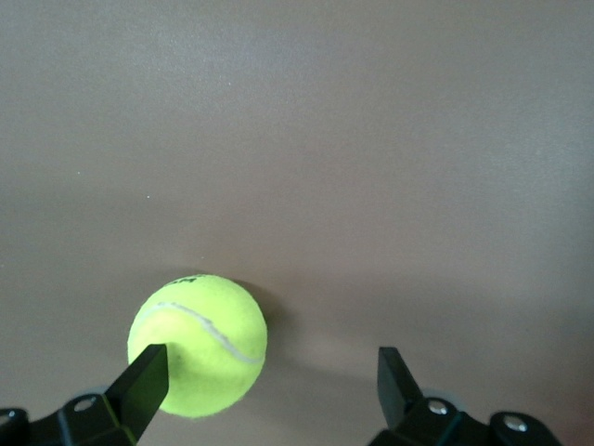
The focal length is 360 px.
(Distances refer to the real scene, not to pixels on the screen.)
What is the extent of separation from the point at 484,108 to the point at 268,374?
18.7 cm

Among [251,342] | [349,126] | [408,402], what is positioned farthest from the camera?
[349,126]

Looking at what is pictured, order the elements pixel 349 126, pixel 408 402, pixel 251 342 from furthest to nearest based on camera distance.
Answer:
pixel 349 126, pixel 251 342, pixel 408 402

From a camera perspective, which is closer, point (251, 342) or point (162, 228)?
point (251, 342)

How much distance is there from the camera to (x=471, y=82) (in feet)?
0.607

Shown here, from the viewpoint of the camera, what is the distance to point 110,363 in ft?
0.685

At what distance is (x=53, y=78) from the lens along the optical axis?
191 millimetres

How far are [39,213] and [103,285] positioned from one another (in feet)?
0.176

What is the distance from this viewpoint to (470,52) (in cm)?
18.3

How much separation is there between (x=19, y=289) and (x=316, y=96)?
0.201m

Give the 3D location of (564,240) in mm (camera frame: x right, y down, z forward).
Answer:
(143, 8, 192)

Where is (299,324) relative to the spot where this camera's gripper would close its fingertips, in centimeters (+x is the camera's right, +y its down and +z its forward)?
(1.1, -0.3, 3.8)

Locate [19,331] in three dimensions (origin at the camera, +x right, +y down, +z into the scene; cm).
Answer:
(-16.4, 6.2, 20.8)

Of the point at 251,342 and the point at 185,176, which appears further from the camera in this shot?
the point at 185,176

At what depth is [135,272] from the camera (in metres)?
0.202

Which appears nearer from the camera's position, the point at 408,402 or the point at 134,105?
the point at 408,402

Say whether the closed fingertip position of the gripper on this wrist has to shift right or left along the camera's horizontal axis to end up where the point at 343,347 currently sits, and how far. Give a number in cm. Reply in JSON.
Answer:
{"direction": "right", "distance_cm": 3.6}

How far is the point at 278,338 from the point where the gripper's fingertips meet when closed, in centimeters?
4.0

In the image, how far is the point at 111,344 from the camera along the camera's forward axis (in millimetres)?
207

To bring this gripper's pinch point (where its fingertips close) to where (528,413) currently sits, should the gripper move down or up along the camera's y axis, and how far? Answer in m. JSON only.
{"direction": "down", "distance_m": 0.048}

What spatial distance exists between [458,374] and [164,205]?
0.190 metres

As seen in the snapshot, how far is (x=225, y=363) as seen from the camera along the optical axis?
15.7cm

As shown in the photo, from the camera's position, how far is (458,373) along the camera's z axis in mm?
202

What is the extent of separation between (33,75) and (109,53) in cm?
4.4

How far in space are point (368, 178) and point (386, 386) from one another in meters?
0.103

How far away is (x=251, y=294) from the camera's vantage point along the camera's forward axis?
0.660 feet

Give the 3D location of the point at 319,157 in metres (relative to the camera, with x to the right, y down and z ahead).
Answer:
(0.011, -0.036, 0.192)
